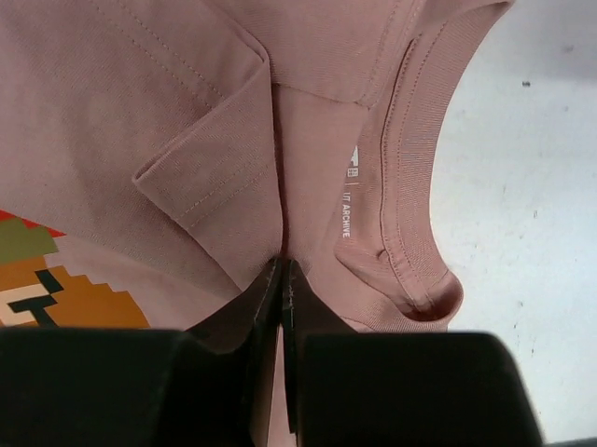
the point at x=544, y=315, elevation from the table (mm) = 0
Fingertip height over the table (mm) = 36
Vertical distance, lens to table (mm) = 159
